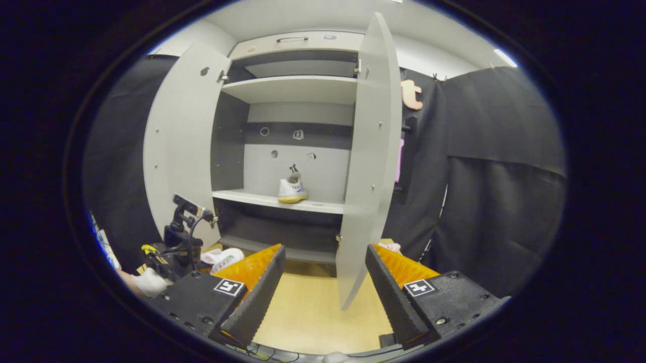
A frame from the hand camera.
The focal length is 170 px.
**What's the distance to point (317, 236) from the camera position?**
58.1 cm

**Find the depth of the shelved shoe @ (291, 190).**
41.2 cm

**the camera and point (270, 197) more than 100 cm apart? Reply YES or NO.**
NO

**Let me know the depth of point (288, 65).**
42.5 cm

**How much further away from here is point (221, 101) than point (219, 286)?**
30.7 cm

**Give me the range from the camera to point (218, 116).**
38.4 cm

**What's the z-distance of point (339, 136) from the camera?**
58.9 cm

